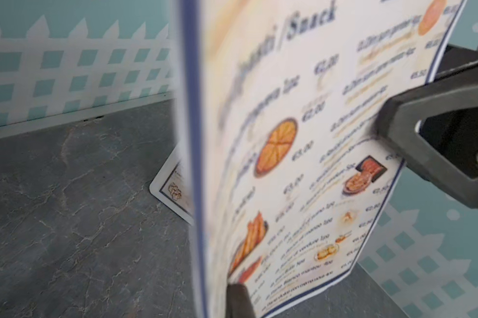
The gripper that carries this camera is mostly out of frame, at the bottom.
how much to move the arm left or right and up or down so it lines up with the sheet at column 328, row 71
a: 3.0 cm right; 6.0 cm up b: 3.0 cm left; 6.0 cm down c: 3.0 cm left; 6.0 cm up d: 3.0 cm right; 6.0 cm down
a
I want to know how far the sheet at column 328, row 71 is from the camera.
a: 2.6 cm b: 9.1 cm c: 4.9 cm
b
